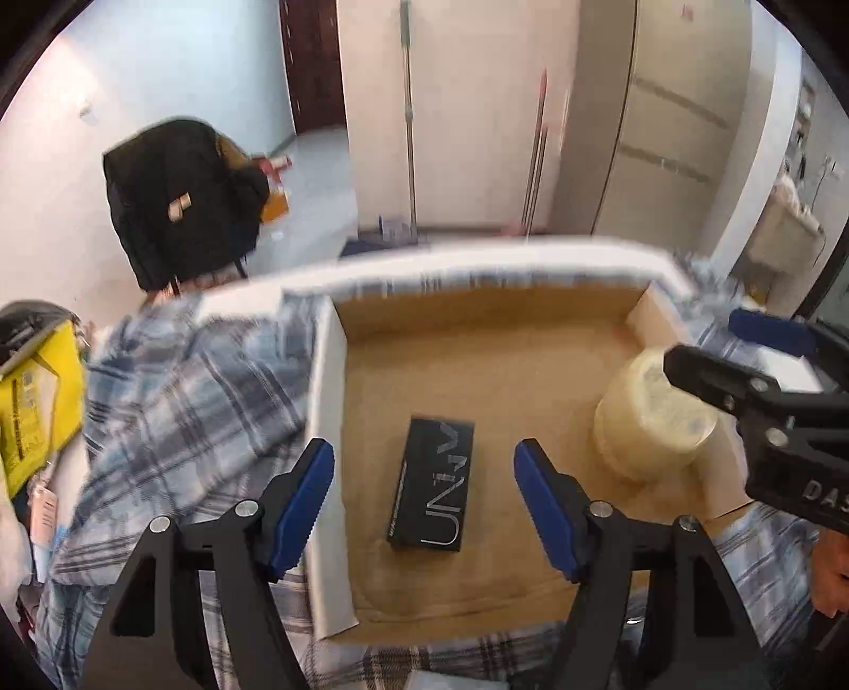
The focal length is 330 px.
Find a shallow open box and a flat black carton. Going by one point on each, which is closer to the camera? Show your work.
Shallow open box: pixel (487, 372), depth: about 20.8 cm
Flat black carton: pixel (432, 497), depth: about 14.4 cm
Compare the depths: 14.4 < 20.8
Closer to the camera: flat black carton
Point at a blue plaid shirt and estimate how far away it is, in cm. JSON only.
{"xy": [175, 404], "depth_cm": 17.9}
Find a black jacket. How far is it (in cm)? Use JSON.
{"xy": [175, 202], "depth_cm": 80.0}
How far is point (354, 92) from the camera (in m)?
0.976
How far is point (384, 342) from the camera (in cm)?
22.1
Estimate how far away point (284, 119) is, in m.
2.751
